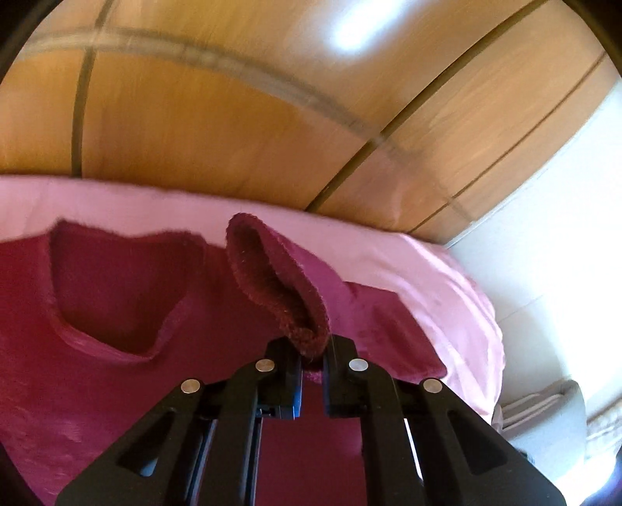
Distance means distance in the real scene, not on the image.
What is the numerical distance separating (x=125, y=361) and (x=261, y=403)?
125 mm

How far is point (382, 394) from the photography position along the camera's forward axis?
6.3cm

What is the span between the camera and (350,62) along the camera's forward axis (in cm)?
19.6

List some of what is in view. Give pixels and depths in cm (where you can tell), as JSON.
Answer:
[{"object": "white wall", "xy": [551, 233]}, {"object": "glossy wooden wardrobe", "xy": [233, 109], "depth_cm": 20.0}, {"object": "pink bed sheet", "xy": [408, 265], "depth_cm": 50.1}, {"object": "pale cushion", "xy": [544, 412]}]

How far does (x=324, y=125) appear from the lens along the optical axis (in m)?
0.265

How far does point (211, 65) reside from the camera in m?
0.150

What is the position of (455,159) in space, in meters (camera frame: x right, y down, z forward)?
(0.303, -0.211, 0.405)

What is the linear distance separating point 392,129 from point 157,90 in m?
0.309

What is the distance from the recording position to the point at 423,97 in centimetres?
25.7

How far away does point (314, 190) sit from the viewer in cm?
36.3

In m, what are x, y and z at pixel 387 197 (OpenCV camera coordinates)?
(0.155, -0.126, 0.455)

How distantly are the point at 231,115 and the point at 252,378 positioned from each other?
0.786 ft

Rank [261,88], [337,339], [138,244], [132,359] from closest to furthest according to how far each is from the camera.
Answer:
[337,339], [132,359], [138,244], [261,88]

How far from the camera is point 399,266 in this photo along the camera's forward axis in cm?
47.0

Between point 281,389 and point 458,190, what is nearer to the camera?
point 281,389

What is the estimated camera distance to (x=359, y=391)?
7.1cm

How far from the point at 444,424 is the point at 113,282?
0.211 metres

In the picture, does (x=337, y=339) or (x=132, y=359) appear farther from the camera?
(x=132, y=359)
